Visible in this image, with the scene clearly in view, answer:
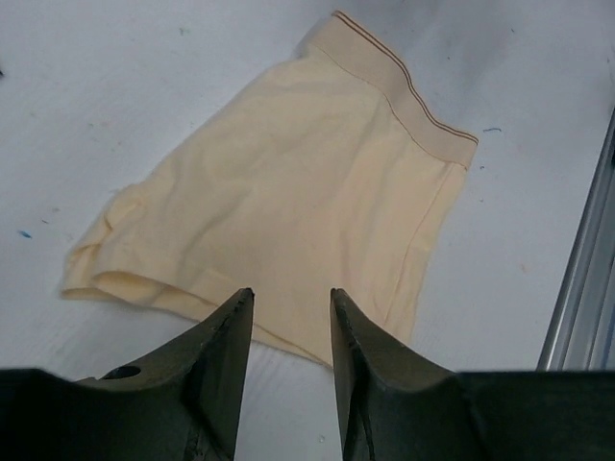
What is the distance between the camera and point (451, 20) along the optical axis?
358 mm

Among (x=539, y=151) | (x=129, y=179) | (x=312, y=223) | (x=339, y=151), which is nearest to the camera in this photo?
(x=129, y=179)

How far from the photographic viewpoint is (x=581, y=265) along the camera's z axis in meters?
0.356

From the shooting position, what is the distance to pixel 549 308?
330mm

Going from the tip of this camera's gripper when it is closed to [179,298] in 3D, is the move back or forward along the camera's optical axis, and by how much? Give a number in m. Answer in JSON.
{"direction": "forward", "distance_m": 0.061}

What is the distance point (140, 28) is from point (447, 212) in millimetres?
257

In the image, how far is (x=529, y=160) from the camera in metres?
0.362

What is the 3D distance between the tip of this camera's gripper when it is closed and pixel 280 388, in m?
0.103

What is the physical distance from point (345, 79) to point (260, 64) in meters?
0.066

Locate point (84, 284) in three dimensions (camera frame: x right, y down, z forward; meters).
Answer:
(-0.121, 0.027, 0.195)

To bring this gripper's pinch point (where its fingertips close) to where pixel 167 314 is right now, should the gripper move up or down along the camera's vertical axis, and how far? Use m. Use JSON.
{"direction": "down", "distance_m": 0.021}

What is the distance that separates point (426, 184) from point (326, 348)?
0.505 feet

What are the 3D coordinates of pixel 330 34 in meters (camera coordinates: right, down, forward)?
(0.012, -0.151, 0.281)

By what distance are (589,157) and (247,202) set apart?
38.7cm

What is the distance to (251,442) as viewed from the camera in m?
0.212

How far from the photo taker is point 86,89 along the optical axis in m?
0.216

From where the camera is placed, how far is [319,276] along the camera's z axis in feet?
0.809

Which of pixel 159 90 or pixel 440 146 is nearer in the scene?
pixel 159 90

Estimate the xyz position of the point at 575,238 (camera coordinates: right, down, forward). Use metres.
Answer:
(0.258, 0.005, 0.366)

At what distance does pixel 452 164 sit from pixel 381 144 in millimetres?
72

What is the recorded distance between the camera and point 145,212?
21.3 centimetres

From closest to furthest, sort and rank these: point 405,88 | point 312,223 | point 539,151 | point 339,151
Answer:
point 312,223 → point 339,151 → point 405,88 → point 539,151

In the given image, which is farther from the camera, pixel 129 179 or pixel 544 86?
pixel 544 86

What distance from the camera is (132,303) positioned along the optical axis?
0.663 ft

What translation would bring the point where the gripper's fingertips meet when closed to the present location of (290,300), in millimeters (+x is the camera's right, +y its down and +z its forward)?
(-6, 17, 86)

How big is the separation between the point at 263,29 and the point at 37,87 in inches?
5.94

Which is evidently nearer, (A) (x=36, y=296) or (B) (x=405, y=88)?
(A) (x=36, y=296)
